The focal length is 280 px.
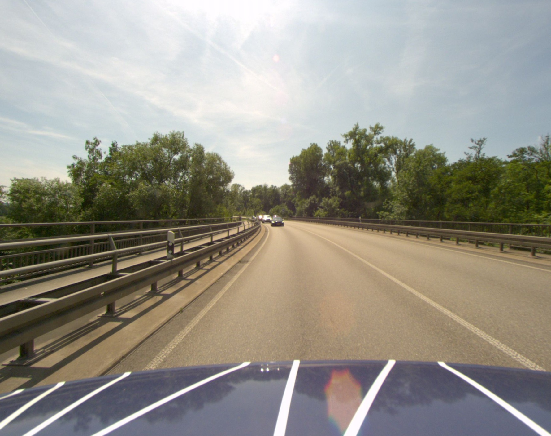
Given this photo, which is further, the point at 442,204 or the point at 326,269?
the point at 442,204

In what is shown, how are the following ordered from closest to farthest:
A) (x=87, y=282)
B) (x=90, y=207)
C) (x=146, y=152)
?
1. (x=87, y=282)
2. (x=146, y=152)
3. (x=90, y=207)

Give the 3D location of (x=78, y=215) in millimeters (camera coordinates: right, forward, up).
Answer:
(-22583, 34625, 267)

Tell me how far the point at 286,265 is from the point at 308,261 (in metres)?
1.13

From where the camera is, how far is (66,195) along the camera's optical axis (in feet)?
108

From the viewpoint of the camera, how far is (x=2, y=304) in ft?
17.2

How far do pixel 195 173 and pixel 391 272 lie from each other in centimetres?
3577

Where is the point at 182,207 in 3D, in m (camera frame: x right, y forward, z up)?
(-12.49, 39.56, 1.43)

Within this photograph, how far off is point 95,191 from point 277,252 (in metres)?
36.0

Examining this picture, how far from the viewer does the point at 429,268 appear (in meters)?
7.99

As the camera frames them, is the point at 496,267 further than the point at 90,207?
No

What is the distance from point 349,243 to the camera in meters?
15.7

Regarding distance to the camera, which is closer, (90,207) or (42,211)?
(42,211)

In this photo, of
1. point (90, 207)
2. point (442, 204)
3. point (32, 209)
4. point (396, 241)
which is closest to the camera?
point (396, 241)

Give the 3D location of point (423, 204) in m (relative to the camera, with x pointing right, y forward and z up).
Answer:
(22.41, 40.62, 1.97)

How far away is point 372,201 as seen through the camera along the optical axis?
243ft

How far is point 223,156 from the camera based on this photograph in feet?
134

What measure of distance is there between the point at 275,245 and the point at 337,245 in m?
3.60

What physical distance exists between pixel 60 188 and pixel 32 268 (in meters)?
31.7

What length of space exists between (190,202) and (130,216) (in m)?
6.93

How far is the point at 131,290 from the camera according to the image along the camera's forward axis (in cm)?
433

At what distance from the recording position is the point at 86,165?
4247 centimetres

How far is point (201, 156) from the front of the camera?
120 feet
